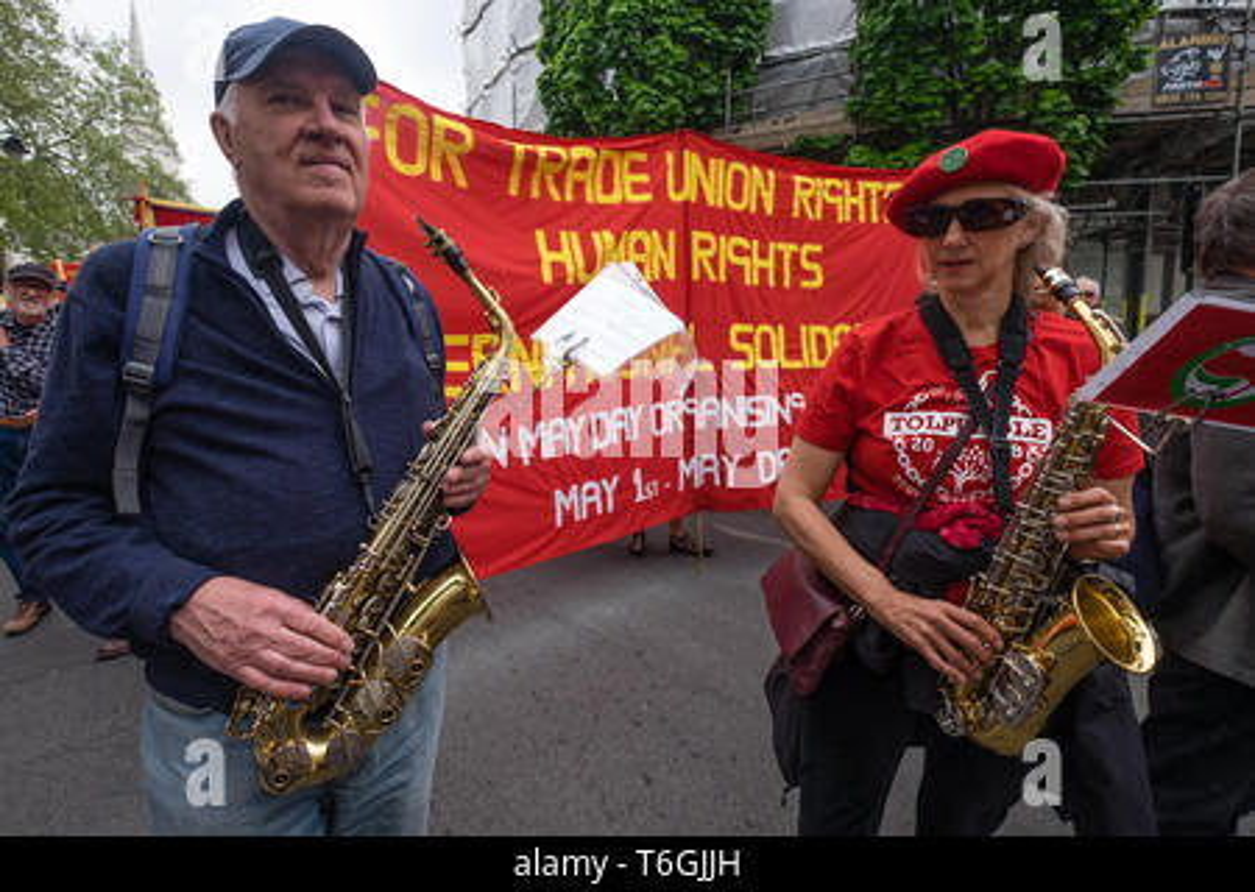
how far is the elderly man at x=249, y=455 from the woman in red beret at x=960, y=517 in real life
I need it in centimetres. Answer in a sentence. The distance is about 86.3 cm.
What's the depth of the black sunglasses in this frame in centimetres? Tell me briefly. About 98.7 cm.
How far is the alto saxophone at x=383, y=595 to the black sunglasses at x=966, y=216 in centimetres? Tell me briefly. 91.8 cm or so.
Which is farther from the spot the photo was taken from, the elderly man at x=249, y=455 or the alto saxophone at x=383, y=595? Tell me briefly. The alto saxophone.
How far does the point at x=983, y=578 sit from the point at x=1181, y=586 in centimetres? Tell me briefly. Best guess: 39.9 cm.
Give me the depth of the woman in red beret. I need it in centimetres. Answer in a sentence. It's 95.1 cm away.
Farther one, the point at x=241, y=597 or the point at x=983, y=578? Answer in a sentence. The point at x=983, y=578 lies farther out.
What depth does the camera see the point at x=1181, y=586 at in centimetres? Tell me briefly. Roughly 111.0 cm from the viewpoint.
